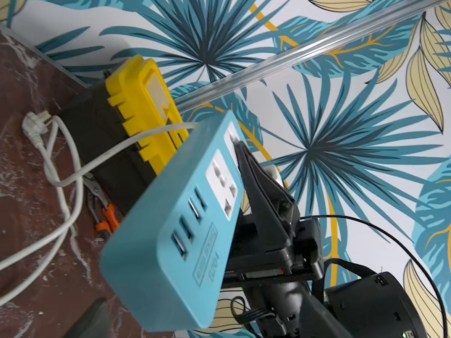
Q1. In this picture, the power strip at (x=167, y=249) is left of the gripper or right?
A1. left

Q2. Give the along-axis distance from the fingertip plane to the power strip at (x=167, y=249). I need it in meters. Number only.
A2. 0.017

